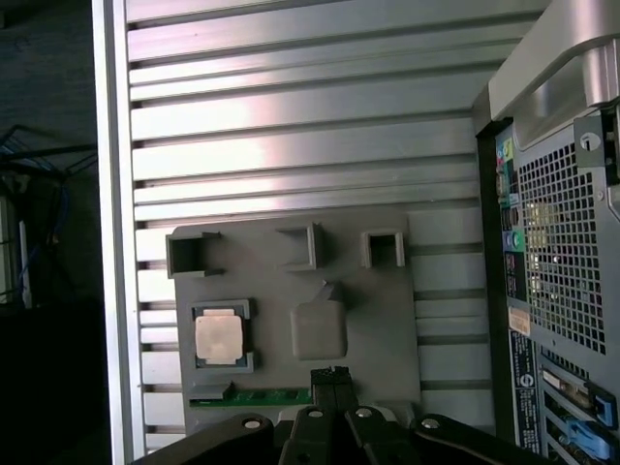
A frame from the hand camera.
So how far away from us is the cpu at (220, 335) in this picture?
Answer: 34.0 cm
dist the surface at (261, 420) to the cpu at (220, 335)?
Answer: 24.5 cm
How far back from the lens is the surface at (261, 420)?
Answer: 10.7 cm
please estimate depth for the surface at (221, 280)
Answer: 35.7 cm
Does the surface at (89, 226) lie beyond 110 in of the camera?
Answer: no
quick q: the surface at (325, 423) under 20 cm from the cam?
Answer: yes
